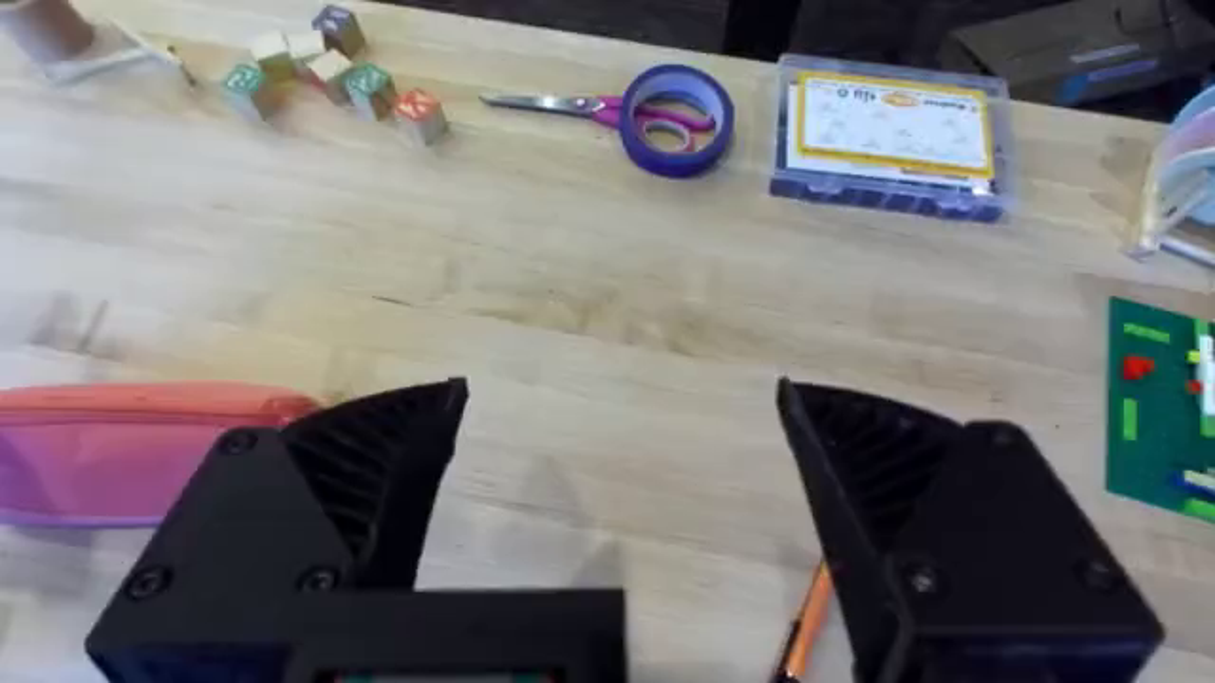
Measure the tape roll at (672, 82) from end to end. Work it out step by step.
Actual span ≈ 9.4 cm
Edges: (621, 113), (732, 129)
Span in pixels = √((732 - 621)² + (129 - 113)²) = 112 px
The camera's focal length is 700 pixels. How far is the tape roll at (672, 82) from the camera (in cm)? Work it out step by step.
Distance = focal length · actual span / span in pixels = 700 · 9.4 / 112 = 58.8 cm
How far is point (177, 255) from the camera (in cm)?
55.6
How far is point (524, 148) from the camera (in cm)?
60.8
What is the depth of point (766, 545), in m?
0.461
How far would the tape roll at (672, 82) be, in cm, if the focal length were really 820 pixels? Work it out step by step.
Distance = focal length · actual span / span in pixels = 820 · 9.4 / 112 = 68.8 cm
